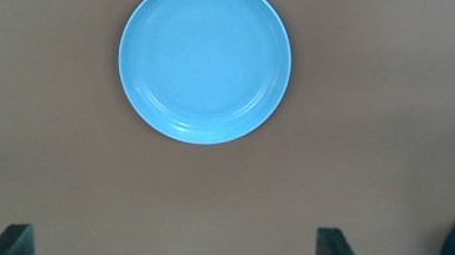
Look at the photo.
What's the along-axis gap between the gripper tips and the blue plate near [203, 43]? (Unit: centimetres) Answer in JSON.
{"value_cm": 41.6}
